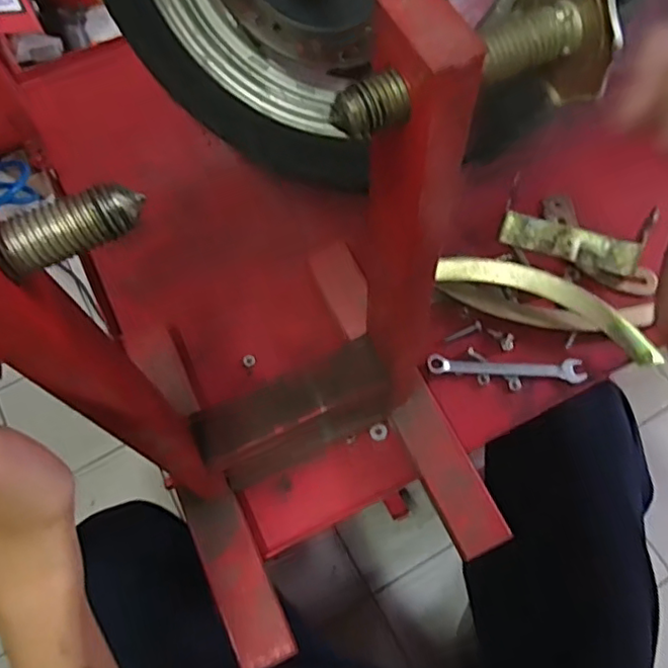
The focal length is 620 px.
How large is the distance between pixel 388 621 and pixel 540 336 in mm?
562

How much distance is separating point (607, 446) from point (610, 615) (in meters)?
0.144

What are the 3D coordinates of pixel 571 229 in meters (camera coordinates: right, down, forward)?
(0.221, -0.098, 0.579)

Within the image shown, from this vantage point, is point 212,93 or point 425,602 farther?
point 425,602

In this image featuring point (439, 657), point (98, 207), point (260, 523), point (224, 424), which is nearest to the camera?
point (98, 207)

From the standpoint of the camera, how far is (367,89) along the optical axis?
0.670ft

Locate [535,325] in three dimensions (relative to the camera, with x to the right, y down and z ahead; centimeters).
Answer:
(18.1, -0.8, 55.6)

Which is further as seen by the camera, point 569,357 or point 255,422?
point 569,357

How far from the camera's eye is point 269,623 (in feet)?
1.465

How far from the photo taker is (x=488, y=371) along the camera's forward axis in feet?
1.786

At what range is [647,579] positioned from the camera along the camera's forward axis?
0.541 m

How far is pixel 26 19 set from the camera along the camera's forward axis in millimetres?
1155

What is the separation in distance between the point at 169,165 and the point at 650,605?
2.091ft

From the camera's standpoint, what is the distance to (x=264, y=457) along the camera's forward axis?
50.9cm

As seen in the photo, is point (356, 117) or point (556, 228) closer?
point (356, 117)

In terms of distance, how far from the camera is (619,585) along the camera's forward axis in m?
0.541

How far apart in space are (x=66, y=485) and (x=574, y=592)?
0.477 m

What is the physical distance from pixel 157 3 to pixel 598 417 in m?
0.525

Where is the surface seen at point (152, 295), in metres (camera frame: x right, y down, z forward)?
(-0.175, -0.038, 0.600)

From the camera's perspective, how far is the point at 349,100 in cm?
20.4

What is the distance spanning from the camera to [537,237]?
58.4 cm

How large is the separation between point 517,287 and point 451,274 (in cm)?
6.0

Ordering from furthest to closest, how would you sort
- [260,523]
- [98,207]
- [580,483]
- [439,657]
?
1. [439,657]
2. [580,483]
3. [260,523]
4. [98,207]
